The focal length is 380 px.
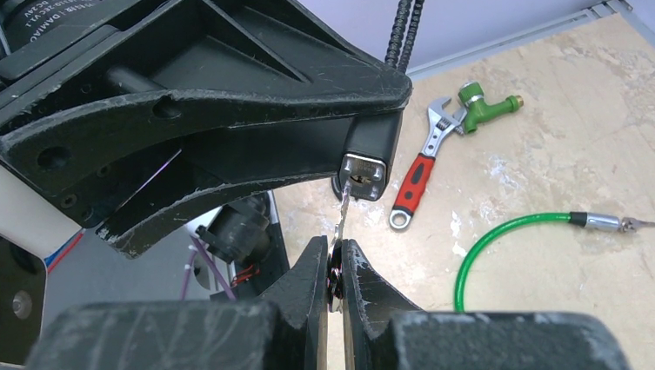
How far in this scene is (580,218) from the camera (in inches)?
19.95

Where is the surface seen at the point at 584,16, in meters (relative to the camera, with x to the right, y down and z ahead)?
(0.497, -0.327, 0.701)

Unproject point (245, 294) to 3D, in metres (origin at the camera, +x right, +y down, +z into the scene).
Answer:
(-0.122, 0.164, 0.572)

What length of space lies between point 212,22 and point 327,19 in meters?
0.544

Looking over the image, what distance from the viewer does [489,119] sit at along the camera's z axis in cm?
61.3

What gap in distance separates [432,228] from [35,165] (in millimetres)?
524

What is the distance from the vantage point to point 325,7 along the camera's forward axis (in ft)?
1.998

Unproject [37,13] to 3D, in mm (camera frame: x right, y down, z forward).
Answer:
(-105, -62, 139)

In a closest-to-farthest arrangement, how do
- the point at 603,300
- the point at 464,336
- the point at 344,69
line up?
the point at 464,336
the point at 344,69
the point at 603,300

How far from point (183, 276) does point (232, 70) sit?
0.544 metres

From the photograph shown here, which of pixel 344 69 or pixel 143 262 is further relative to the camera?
pixel 143 262

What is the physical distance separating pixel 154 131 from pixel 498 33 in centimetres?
79.4

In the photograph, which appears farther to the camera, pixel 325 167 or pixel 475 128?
pixel 475 128

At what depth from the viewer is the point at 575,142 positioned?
577mm

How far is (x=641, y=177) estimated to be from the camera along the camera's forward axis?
1.746 feet

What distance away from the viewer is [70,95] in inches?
4.24

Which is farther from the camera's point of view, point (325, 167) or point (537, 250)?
point (537, 250)

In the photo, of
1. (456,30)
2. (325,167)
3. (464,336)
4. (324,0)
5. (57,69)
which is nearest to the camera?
(464,336)

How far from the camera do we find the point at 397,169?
0.617 meters

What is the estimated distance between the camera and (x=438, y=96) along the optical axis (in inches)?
26.22

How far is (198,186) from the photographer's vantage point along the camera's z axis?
0.155 meters

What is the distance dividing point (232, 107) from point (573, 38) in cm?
76.7

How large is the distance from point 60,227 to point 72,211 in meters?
0.019
